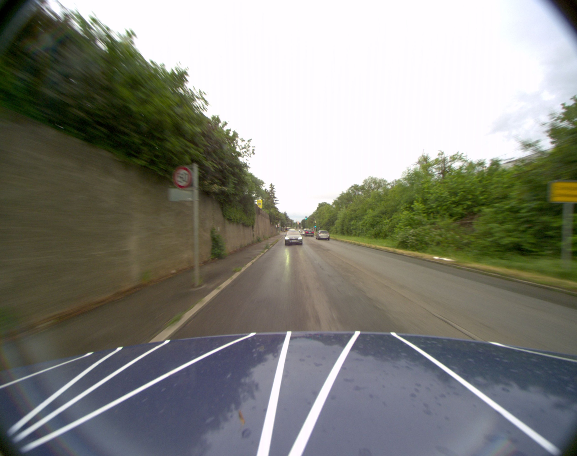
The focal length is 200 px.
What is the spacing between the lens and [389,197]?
81.1 feet

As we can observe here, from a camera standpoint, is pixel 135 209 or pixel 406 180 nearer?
pixel 135 209

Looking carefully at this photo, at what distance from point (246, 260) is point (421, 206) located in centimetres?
1390

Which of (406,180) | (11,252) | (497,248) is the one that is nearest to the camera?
(11,252)

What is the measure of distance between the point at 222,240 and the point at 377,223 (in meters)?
20.7

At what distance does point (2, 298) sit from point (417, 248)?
56.8 feet

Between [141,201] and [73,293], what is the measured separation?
2768 millimetres

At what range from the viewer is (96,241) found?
427 cm

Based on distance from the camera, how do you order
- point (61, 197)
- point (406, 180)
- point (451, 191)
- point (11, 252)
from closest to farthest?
point (11, 252)
point (61, 197)
point (451, 191)
point (406, 180)

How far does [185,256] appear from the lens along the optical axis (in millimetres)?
7741

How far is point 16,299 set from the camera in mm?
2986

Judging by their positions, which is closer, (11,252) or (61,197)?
(11,252)

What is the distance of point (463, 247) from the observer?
1109 cm

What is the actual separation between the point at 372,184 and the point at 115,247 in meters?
51.0

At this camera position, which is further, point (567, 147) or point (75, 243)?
point (567, 147)

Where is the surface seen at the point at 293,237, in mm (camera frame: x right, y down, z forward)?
(371, 748, 19882)

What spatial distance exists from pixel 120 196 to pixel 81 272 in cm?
195

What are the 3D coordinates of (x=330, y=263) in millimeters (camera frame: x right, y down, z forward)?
(1846, 1518, 9280)

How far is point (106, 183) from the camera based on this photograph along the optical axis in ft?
15.1

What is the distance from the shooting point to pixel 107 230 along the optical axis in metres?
4.53

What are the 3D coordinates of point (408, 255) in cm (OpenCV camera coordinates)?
(689, 147, 1174)

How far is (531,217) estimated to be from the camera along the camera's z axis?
29.3 ft

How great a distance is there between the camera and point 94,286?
13.6 feet
